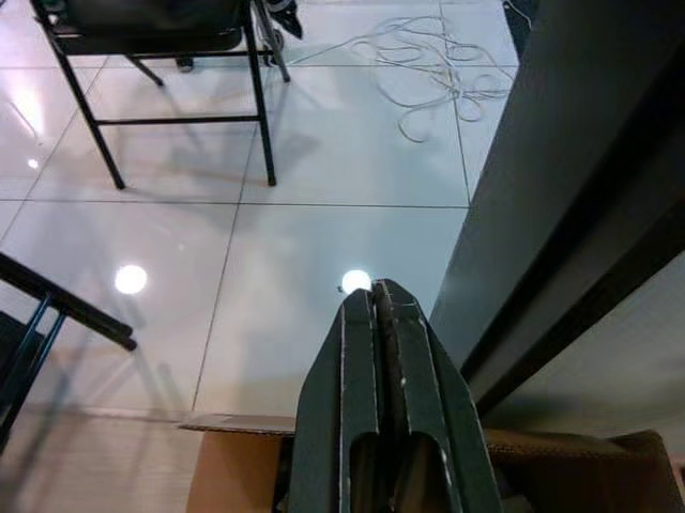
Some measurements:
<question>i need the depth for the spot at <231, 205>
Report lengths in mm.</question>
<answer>~1027 mm.</answer>
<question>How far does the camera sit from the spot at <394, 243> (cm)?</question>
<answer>~96.0 cm.</answer>
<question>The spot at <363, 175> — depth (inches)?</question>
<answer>~41.6 in.</answer>
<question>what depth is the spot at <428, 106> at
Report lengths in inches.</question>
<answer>~45.9 in.</answer>
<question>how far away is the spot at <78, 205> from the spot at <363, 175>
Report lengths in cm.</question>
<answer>~68.5 cm.</answer>
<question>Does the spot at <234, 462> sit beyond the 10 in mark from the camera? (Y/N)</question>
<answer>Y.</answer>
